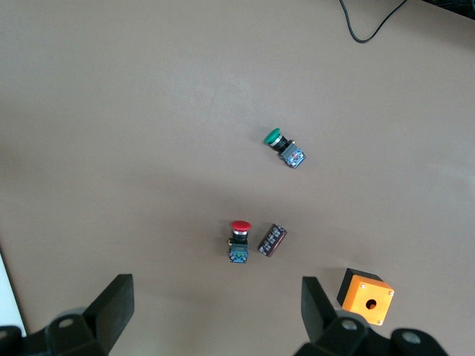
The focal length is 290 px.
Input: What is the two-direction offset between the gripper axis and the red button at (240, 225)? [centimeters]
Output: Move 1.6 cm right and 7.6 cm down.
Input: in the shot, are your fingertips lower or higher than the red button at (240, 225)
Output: The fingertips are lower in the shot.
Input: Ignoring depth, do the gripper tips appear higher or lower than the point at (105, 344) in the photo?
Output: The gripper tips are higher in the photo.
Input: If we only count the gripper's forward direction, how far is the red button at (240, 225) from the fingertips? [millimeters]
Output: About 386 mm along the axis.
